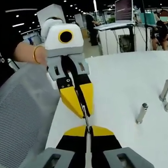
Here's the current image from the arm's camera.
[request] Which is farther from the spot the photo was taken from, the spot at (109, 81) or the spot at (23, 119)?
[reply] the spot at (109, 81)
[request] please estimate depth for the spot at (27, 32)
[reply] ~362.0 cm
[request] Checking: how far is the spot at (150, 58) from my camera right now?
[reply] ~39.2 cm
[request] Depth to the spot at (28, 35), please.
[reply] ~371.5 cm
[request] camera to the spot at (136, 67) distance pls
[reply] ~35.8 cm
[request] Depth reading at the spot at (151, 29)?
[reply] ~148.2 cm
